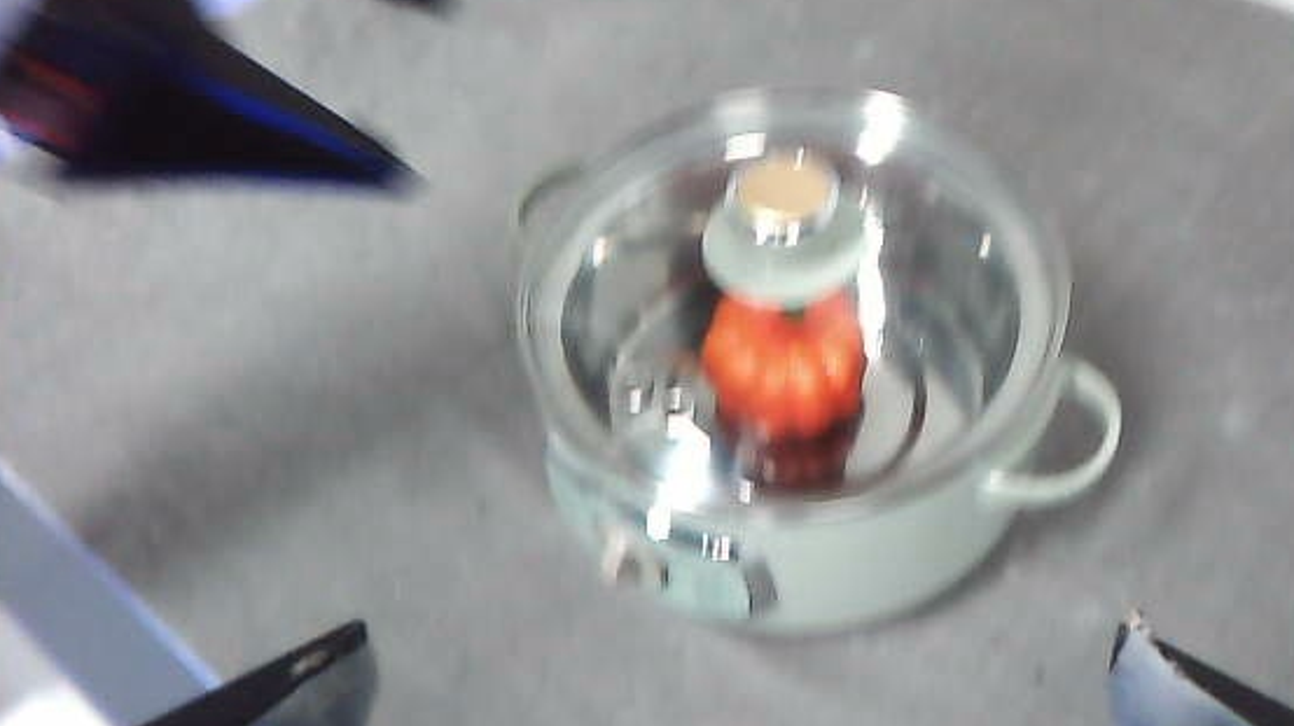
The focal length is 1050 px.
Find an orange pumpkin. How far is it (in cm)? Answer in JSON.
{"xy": [783, 370], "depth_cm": 48.6}
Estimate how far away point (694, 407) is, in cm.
55.6
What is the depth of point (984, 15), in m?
0.76
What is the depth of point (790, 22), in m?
0.77
